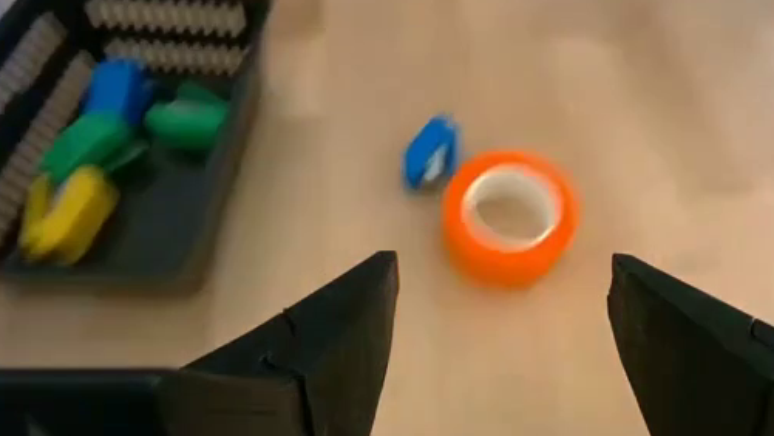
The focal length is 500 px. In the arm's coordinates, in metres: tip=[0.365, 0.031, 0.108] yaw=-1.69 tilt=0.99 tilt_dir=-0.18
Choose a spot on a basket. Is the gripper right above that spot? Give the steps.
Basket: pixel (81, 20)
Going straight down, the gripper lands at: (454, 405)
Gap right in the image: about -0.196 m
Gap up in the image: about 0.171 m
Image right, in the arm's axes = (cos(yaw), sin(yaw)) = (cos(-1.69), sin(-1.69)) = (-0.119, -0.993)
Image up, in the arm's axes = (-sin(yaw), cos(yaw)) = (0.993, -0.119)
Move = gap right * image right + gap up * image up = -0.196 * (-0.119, -0.993) + 0.171 * (0.993, -0.119) = (0.193, 0.174) m
Target = tip + move = (0.365, 0.031) + (0.193, 0.174) = (0.558, 0.205) m
Distance to move = sqrt(0.193^2 + 0.174^2) = 0.260 m
Lined up (within 0.02 m)? 0.260 >= 0.02, so no
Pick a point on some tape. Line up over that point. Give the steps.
Tape: pixel (505, 260)
Going straight down, the gripper lands at: (454, 405)
Gap right in the image: about 0.021 m
Gap up in the image: about 0.056 m
Image right, in the arm's axes = (cos(yaw), sin(yaw)) = (cos(-1.69), sin(-1.69)) = (-0.119, -0.993)
Image up, in the arm's axes = (-sin(yaw), cos(yaw)) = (0.993, -0.119)
Move = gap right * image right + gap up * image up = 0.021 * (-0.119, -0.993) + 0.056 * (0.993, -0.119) = (0.053, -0.028) m
Target = tip + move = (0.365, 0.031) + (0.053, -0.028) = (0.418, 0.003) m
Distance to move = sqrt(0.053^2 + (-0.028)^2) = 0.060 m
Lined up already (within 0.02 m)? 0.060 >= 0.02, so no
